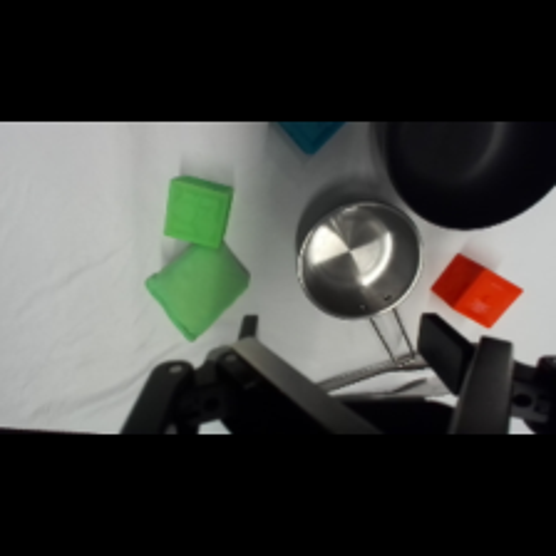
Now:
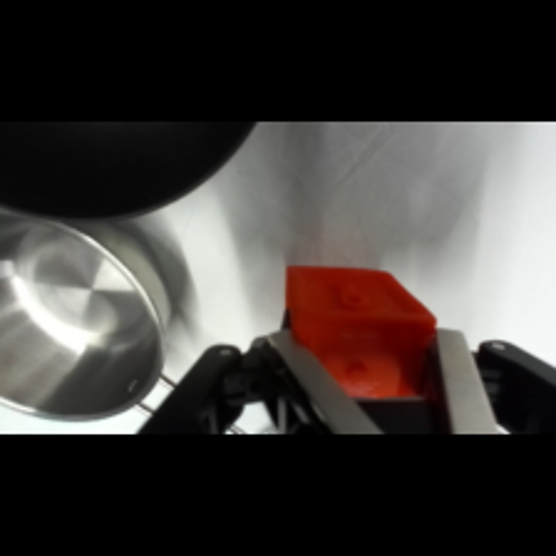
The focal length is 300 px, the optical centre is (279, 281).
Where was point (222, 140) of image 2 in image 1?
[488, 211]
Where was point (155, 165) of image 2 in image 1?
[445, 208]
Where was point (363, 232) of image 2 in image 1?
[493, 262]
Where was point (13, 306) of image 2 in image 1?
[308, 247]
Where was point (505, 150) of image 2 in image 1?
out of view
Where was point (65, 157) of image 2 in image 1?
[412, 193]
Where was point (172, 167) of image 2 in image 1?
[456, 213]
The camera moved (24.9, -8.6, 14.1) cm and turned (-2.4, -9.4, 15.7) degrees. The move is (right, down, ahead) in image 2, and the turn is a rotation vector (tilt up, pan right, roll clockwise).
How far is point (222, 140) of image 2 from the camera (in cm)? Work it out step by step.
Same point in image 1: (488, 211)
Lens distortion: small
With the camera's turn undone = (488, 211) rotated by (2.4, 9.4, -15.7) degrees = (540, 117)
Disparity in x = 540 - 222 = 318 px
Pixels from centre = 540 - 279 = 261 px
Depth = (focal length × move right - pixels from centre × move ahead) / disparity = (300 × 24.9 - 261 × 14.1) / 318 = (7470 - 3680.1) / 318 = 3789.9 / 318 = 11.9 cm
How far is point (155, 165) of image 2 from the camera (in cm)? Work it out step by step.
Same point in image 1: (445, 208)
Lens distortion: small
With the camera's turn undone = (445, 208) rotated by (2.4, 9.4, -15.7) degrees = (486, 131)
Disparity in x = 486 - 155 = 331 px
Pixels from centre = 486 - 279 = 207 px
Depth = (focal length × move right - pixels from centre × move ahead) / disparity = (300 × 24.9 - 207 × 14.1) / 331 = (7470 - 2918.7) / 331 = 4551.3 / 331 = 13.8 cm
